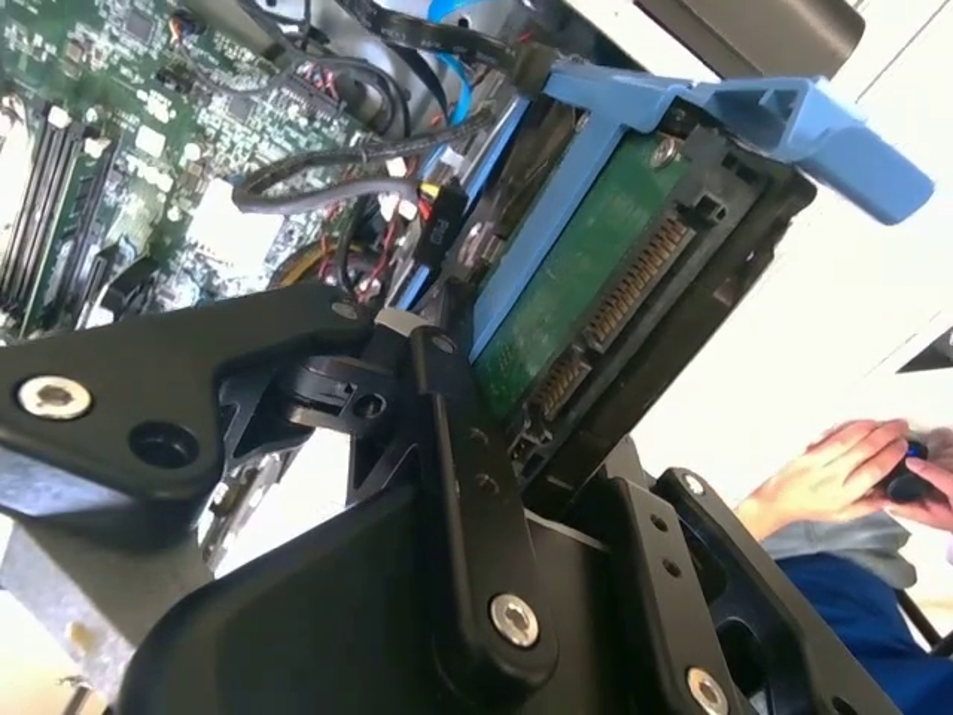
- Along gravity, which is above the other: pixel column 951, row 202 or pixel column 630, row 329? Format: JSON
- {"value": "pixel column 630, row 329"}
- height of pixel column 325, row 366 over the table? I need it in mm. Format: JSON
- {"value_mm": 267}
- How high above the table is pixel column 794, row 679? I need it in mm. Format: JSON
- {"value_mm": 308}
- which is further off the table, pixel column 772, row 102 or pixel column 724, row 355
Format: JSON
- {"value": "pixel column 772, row 102"}
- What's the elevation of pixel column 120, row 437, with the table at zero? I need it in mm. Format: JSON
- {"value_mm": 301}
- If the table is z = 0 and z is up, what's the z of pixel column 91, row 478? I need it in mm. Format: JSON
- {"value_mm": 307}
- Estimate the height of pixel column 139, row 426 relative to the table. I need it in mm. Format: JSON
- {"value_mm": 299}
